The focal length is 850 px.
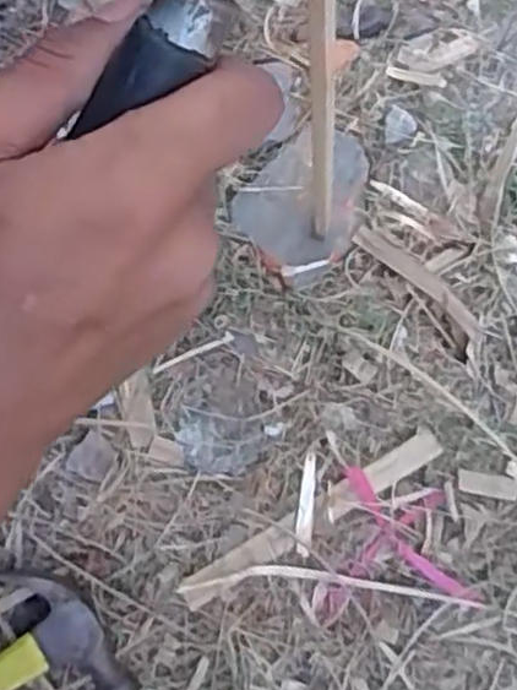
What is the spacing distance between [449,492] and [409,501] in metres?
0.025

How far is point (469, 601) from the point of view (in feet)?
1.689

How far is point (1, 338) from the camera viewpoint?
203 mm

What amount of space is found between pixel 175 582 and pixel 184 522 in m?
0.033

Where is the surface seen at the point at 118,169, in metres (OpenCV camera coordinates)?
(-0.032, -0.040, 0.190)

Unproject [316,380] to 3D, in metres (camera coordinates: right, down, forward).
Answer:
(0.035, 0.019, 0.520)

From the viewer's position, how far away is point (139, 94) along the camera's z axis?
19.6cm

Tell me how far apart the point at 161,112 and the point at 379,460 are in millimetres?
351

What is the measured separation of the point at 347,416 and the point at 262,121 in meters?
0.330

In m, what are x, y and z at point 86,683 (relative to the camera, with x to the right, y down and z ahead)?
(-0.098, 0.187, 0.509)

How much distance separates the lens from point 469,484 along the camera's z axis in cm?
51.8

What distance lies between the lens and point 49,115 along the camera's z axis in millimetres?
200

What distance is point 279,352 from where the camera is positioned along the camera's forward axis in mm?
522

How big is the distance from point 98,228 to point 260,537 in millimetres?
346

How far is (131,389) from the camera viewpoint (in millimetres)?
516

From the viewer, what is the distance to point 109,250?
0.640ft

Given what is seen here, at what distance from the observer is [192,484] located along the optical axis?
20.18 inches
